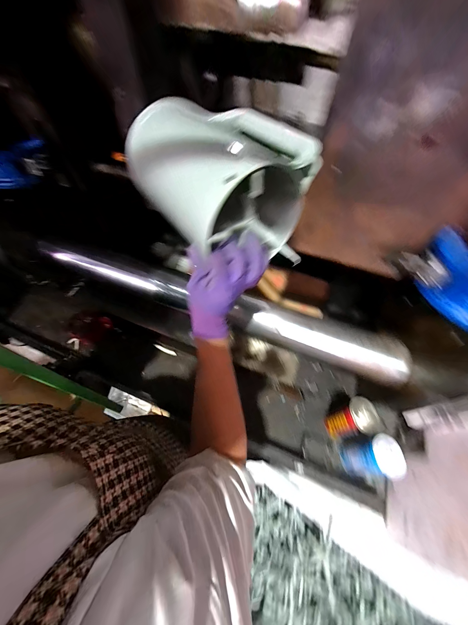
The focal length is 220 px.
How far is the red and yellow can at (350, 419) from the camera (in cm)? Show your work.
Edge pixels: (324, 420), (382, 421)
True span ≈ 15.3 cm
Apparent span = √((382 − 324)² + (421 − 420)²) = 58 px
Depth = focal length × true span ÷ apparent span = 220 × 15.3 ÷ 58 = 58.0 cm
